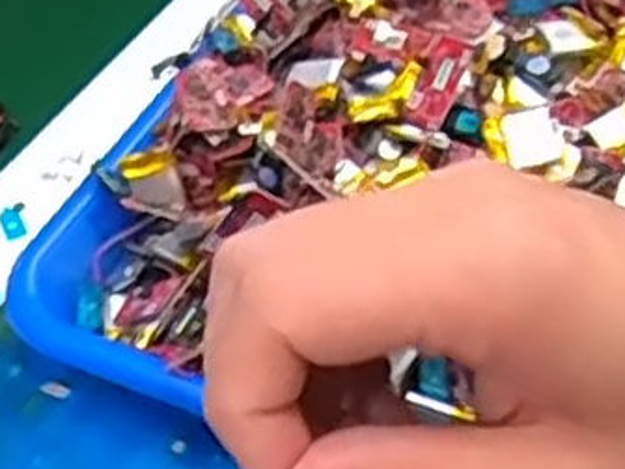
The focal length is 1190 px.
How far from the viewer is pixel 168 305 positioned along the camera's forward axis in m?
0.378

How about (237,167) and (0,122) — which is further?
(0,122)

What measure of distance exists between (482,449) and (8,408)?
0.686 ft

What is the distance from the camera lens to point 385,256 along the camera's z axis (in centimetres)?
21.1

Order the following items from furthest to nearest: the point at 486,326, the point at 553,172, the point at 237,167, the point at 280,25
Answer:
the point at 280,25 > the point at 237,167 > the point at 553,172 > the point at 486,326

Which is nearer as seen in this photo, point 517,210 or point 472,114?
point 517,210

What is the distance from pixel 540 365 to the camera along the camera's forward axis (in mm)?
209

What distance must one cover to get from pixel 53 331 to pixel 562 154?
16.6 cm

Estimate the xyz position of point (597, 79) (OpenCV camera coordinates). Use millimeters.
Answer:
(95, -52, 393)

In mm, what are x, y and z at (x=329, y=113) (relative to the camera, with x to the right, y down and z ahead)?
(6, -41, 401)

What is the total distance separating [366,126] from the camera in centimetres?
40.0

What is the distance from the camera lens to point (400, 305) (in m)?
0.205

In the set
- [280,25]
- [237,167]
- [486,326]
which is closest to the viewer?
[486,326]

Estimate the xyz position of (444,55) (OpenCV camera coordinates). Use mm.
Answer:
(42, -57, 376)

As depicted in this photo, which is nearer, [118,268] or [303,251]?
[303,251]

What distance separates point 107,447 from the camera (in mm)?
381

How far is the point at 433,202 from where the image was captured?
8.84 inches

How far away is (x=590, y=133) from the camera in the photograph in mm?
385

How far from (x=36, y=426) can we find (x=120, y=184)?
3.36 inches

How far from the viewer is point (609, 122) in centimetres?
38.2

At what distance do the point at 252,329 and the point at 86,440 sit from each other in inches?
7.43

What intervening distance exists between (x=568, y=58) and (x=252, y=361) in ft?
0.736

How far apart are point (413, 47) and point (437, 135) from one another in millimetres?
38
